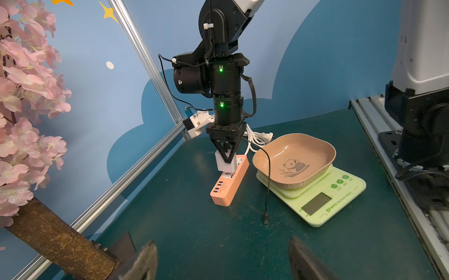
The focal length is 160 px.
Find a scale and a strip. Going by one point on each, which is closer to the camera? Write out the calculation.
Scale: at (316, 194), depth ≈ 29.7 cm
Strip: at (225, 195), depth ≈ 36.3 cm
Compare the depths: 29.7 < 36.3
Closer: scale
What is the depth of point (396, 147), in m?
0.321
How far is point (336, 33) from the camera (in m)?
0.436
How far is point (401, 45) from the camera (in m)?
0.220
